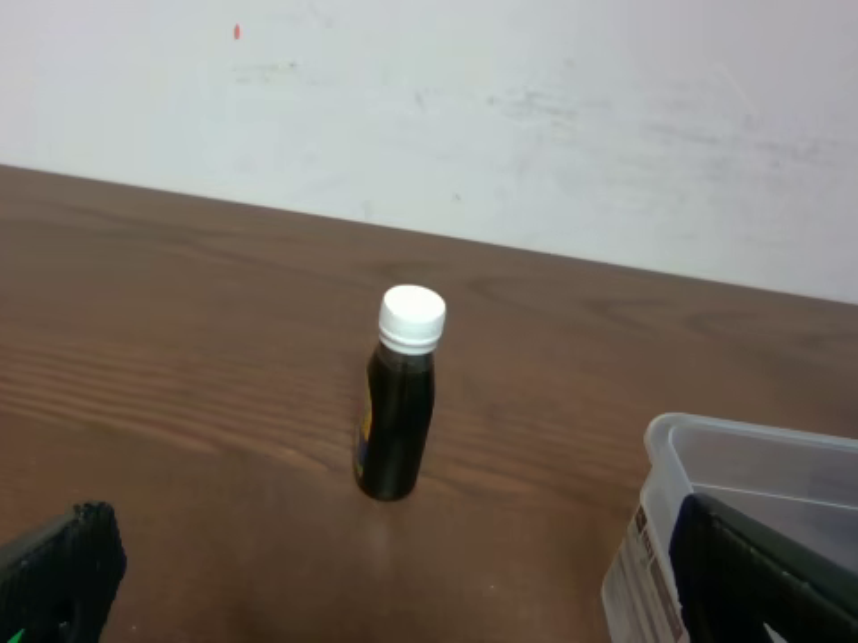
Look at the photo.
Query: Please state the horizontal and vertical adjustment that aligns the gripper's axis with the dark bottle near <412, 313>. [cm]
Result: 1.3 right, then 3.8 down
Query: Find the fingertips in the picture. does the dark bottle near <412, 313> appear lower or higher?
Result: higher
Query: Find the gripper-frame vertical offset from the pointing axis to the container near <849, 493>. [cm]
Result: 10.3 down
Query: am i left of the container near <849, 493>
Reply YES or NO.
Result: YES
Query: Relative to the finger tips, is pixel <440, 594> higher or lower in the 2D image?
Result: lower
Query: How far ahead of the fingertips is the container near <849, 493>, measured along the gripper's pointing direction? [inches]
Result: 4.7
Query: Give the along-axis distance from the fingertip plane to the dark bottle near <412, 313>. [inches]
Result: 6.5
